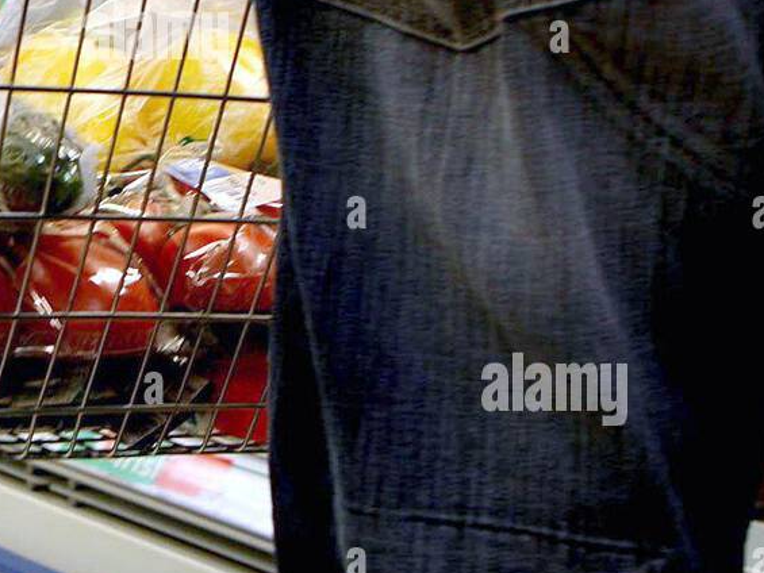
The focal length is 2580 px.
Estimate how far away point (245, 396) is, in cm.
122.3
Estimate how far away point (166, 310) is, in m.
1.193
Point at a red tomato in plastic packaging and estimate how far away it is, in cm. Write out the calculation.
Location: (91, 289)
Opposite edges: (42, 229), (142, 352)
Span in pixels = √((142 - 42)² + (352 - 229)²) = 159 px
Real span ≈ 7.3 cm
Depth = focal length × real span / span in pixels = 2580 × 7.3 / 159 = 118.5 cm
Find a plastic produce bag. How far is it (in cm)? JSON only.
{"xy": [144, 27], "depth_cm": 133.0}
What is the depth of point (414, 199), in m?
0.943
